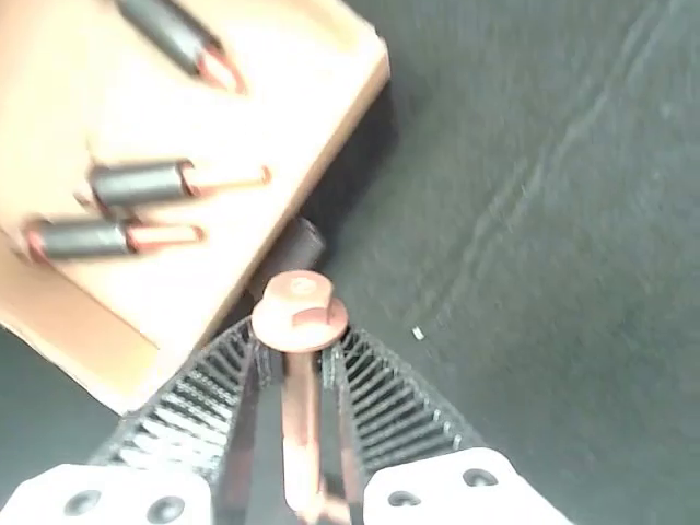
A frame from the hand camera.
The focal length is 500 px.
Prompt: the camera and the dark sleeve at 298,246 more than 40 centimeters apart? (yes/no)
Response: no

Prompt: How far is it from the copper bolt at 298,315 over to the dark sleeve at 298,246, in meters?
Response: ~0.072 meters

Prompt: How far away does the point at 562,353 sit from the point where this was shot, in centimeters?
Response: ~18.7 centimeters

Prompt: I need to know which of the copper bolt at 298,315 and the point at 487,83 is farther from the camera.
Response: the point at 487,83

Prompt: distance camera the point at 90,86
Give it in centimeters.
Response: ~19.4 centimeters

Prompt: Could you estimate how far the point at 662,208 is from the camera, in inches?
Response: ~6.9 inches

